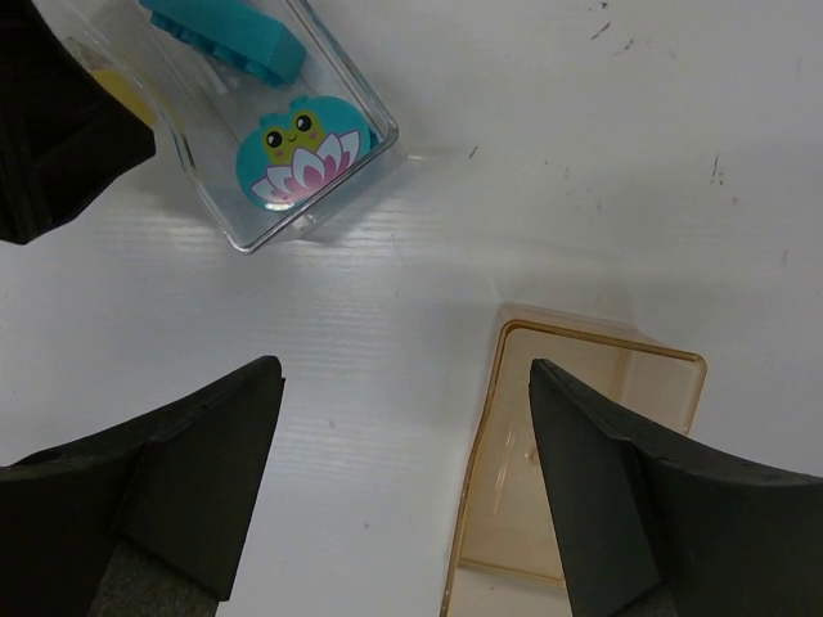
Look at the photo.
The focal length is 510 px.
How far does the tan-orange bin seen at column 509, row 501 sit to either side of the jaws?
a: 5.3 centimeters left
b: 5.3 centimeters right
-> b
How far must the jaws travel forward to reach the level of the tan-orange bin seen at column 509, row 501? (Unit: centimeters)
-> 1.3 centimeters
